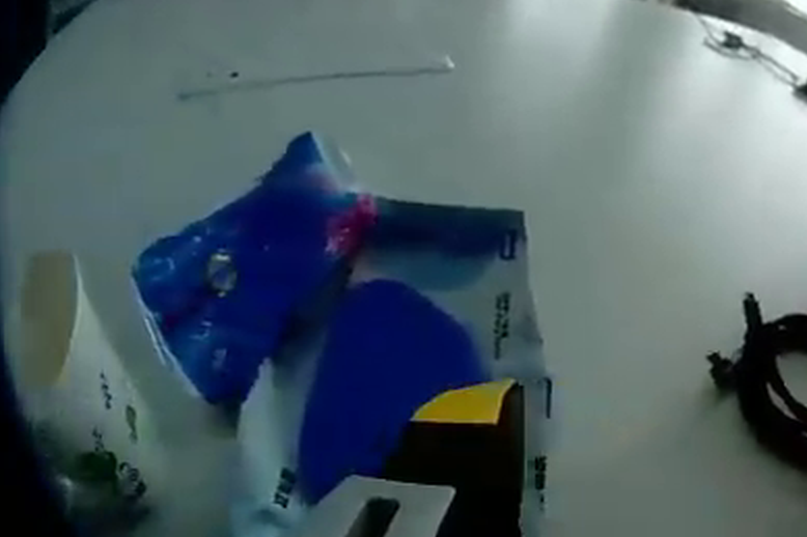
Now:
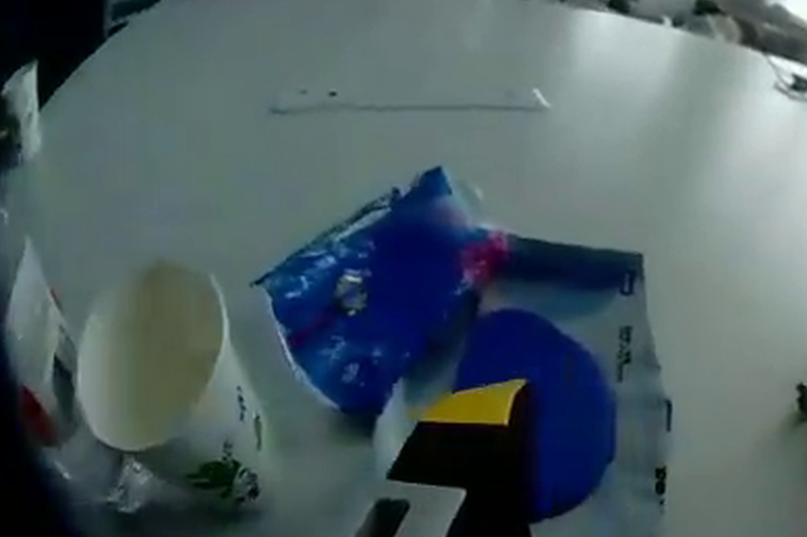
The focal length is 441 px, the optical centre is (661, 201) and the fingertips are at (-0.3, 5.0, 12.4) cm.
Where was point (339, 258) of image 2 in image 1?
[205, 237]
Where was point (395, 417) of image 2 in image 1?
[265, 404]
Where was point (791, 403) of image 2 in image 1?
[704, 375]
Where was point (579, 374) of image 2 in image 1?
[453, 350]
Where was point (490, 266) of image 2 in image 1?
[356, 233]
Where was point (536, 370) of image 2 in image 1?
[410, 347]
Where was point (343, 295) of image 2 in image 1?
[213, 275]
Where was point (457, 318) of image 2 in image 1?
[325, 293]
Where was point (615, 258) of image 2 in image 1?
[492, 217]
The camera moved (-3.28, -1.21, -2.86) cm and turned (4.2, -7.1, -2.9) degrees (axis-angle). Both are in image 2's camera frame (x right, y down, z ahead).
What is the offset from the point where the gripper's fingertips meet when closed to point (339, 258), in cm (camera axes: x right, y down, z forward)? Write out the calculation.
Match in image 1: (205, 237)
Lens distortion: too large to triangulate
Depth by eye ≈ 16.3 cm
Right of the camera ≈ -15.0 cm
Down from the camera ≈ 2.7 cm
Offset = (right, down, depth) − fingertips = (-15.0, 2.7, 16.3) − (-0.3, 5.0, 12.4) = (-14.7, -2.3, 3.9) cm
Between the fingers? no
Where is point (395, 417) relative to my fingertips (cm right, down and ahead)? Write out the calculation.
Match in image 1: (265, 404)
Lens distortion: too large to triangulate
Depth by eye ≈ 14.0 cm
Right of the camera ≈ -10.9 cm
Down from the camera ≈ 8.9 cm
Offset = (right, down, depth) − fingertips = (-10.9, 8.9, 14.0) − (-0.3, 5.0, 12.4) = (-10.6, 3.9, 1.6) cm
Between the fingers? no
